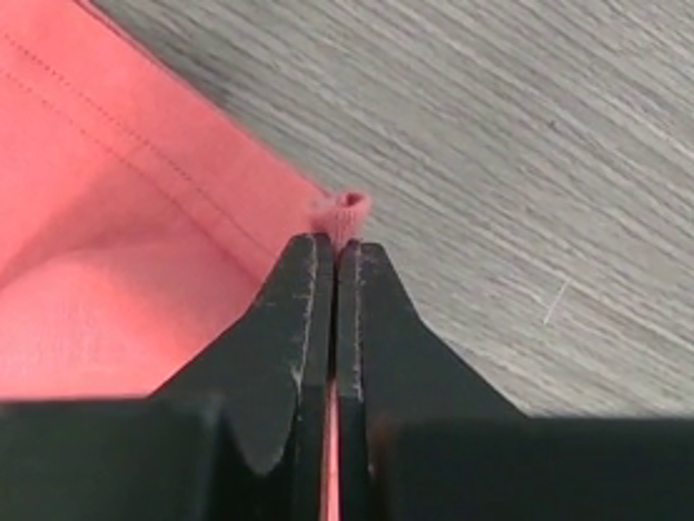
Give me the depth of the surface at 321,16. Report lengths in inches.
9.4 in
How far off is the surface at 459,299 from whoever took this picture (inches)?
10.8 in
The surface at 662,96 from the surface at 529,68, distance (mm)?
45 mm
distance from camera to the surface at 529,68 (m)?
0.262 m
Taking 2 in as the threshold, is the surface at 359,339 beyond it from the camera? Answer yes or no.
yes
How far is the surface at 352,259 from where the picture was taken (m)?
0.132 m
